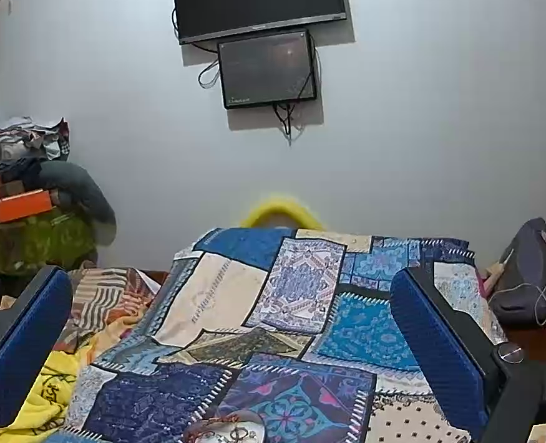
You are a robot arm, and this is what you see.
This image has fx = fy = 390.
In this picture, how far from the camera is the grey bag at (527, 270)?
Maybe 135.2 centimetres.
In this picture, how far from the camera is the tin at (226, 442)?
Maybe 41.0 centimetres.
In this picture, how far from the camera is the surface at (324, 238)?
Maybe 103.4 centimetres.
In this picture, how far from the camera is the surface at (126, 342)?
Maybe 70.4 centimetres.
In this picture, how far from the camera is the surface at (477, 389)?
Maybe 8.0 centimetres.
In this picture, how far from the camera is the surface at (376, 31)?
Maybe 141.9 centimetres.
